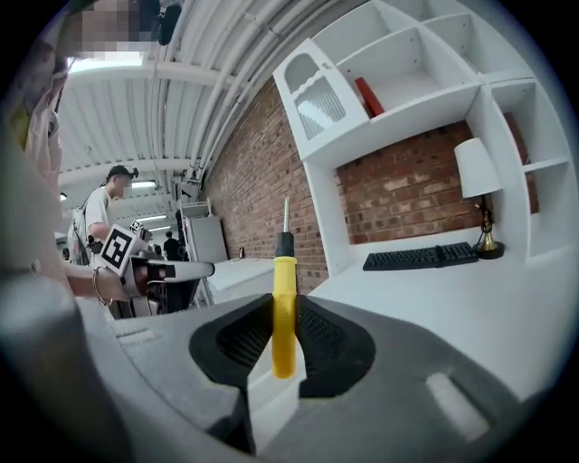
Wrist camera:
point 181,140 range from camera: 1.78 metres
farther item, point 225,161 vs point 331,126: Point 225,161
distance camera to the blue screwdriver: Not in view
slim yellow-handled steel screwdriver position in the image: 282,303
